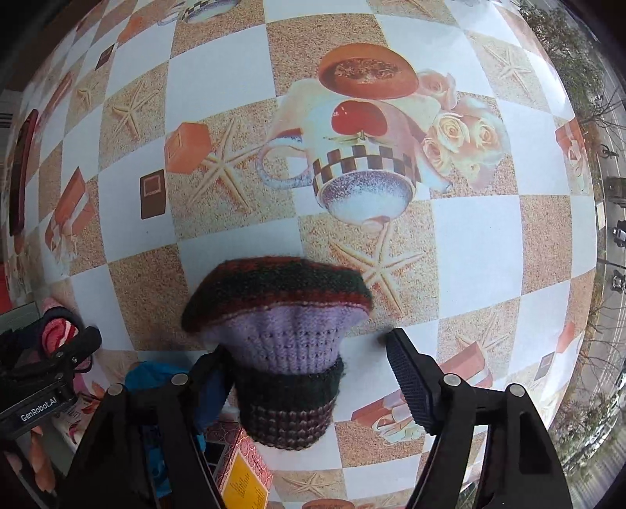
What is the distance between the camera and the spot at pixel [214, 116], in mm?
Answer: 98 mm.
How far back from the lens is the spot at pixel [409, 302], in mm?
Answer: 115 mm.
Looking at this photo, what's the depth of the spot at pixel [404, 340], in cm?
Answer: 10 cm.
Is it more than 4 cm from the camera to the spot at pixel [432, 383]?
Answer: Yes.
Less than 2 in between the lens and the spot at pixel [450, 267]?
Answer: No.
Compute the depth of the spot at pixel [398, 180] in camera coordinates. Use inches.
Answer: 4 in.
